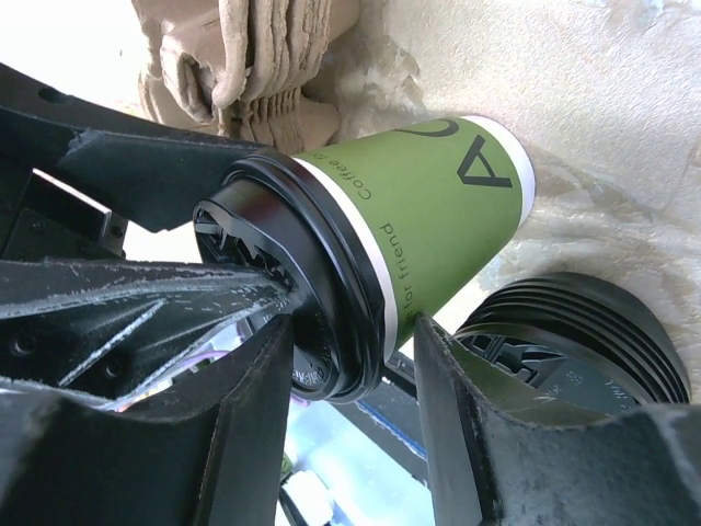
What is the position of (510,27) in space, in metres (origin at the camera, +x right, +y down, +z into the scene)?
(0.057, -0.091, 0.160)

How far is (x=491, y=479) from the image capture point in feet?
0.208

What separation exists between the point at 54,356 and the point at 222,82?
0.384 feet

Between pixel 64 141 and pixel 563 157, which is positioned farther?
pixel 563 157

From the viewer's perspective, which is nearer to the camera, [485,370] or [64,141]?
[485,370]

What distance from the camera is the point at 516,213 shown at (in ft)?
0.572

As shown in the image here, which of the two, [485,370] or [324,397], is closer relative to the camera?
[485,370]

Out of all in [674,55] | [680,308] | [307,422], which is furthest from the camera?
[307,422]

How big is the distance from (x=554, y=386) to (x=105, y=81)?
0.727 metres

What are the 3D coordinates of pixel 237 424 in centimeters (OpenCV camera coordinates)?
(-2.1, 2.7, 7.5)

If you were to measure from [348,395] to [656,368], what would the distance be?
10.7 cm

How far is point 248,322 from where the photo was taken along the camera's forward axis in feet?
0.515

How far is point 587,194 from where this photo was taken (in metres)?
0.168

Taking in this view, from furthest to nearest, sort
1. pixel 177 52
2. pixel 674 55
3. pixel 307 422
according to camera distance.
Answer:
pixel 307 422
pixel 177 52
pixel 674 55

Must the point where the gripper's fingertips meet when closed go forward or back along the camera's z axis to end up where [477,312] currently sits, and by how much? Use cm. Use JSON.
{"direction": "forward", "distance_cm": 3.9}

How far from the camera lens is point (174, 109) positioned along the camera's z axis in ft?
0.831

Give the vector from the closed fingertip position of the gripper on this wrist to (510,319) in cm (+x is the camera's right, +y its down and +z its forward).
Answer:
(6.0, 0.1, 1.7)

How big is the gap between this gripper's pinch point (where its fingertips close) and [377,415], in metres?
0.292

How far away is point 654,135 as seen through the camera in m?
0.142

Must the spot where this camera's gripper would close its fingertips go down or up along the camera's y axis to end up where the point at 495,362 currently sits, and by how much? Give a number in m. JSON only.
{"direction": "down", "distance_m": 0.023}

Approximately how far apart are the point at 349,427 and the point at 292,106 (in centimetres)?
37.6

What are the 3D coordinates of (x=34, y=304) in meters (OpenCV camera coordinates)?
(-0.084, 0.009, 0.111)

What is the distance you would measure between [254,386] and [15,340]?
9.1 cm

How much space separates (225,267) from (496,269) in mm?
144

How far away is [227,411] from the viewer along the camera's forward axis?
0.070 meters

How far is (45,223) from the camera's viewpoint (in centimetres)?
15.4

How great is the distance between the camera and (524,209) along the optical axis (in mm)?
180
